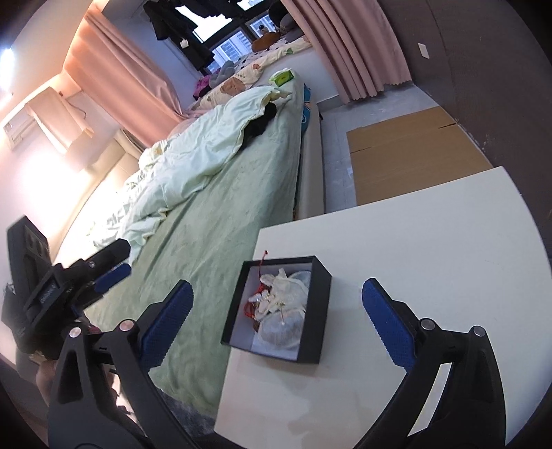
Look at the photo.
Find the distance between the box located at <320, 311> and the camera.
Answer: approximately 21.9 cm
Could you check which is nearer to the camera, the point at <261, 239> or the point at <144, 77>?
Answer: the point at <261, 239>
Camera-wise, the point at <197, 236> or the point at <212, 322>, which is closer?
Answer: the point at <212, 322>
